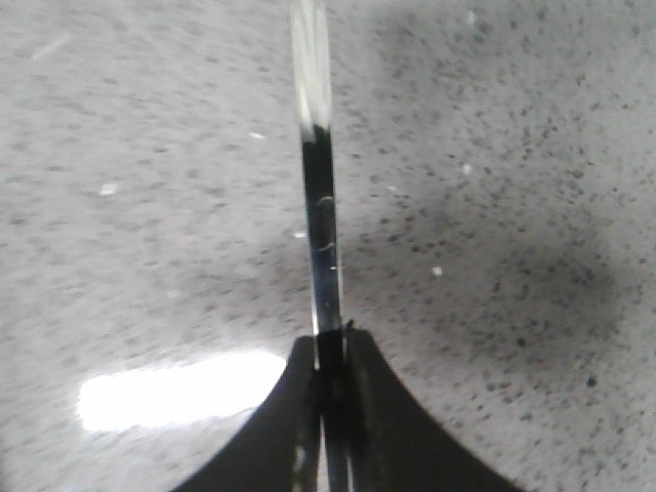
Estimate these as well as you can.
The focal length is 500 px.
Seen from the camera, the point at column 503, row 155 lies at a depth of 17.7 cm.
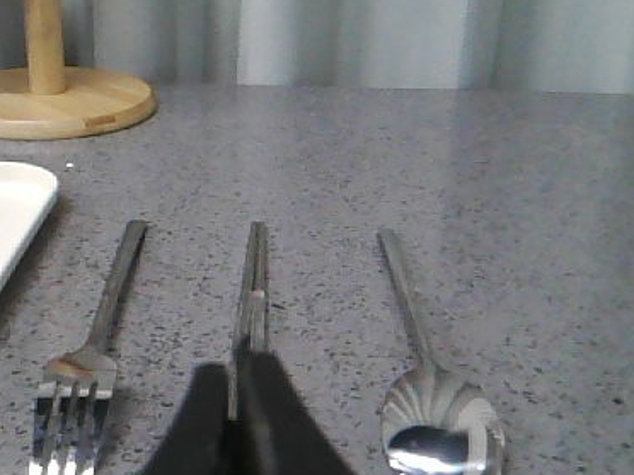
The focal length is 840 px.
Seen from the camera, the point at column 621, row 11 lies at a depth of 65.9 cm.
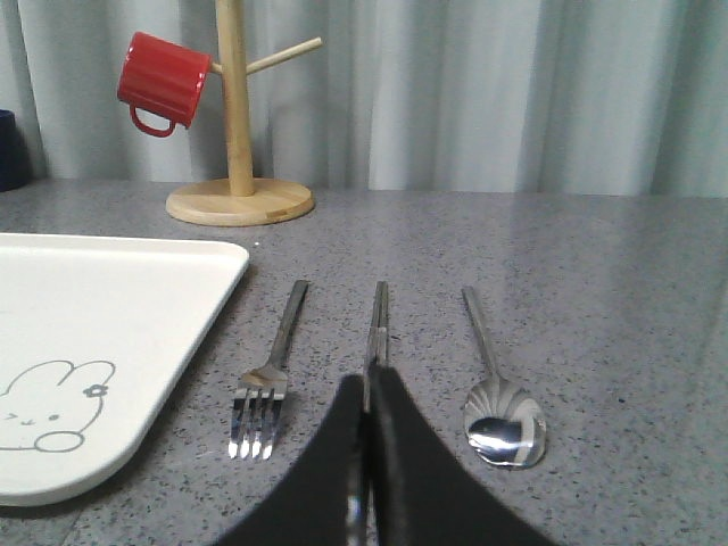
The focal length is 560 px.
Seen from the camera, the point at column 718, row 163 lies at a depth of 64.6 cm.
